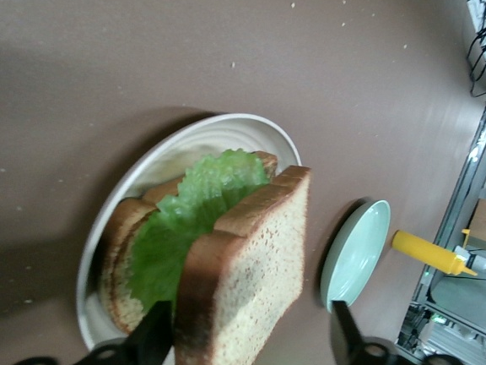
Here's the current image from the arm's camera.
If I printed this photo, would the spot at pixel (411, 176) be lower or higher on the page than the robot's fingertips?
higher
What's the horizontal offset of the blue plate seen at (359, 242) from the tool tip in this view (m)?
right 0.156 meters
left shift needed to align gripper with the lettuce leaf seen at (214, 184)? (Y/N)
Y
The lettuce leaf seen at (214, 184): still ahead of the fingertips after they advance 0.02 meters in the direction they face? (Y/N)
Y
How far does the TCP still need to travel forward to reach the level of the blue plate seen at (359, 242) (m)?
~0.388 meters
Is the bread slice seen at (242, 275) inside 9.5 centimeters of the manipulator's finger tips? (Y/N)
Y
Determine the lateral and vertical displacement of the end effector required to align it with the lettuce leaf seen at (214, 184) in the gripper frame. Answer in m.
left 0.025 meters; up 0.062 meters
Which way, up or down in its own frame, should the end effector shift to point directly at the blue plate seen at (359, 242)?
down
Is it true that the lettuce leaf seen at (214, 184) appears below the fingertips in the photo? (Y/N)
N
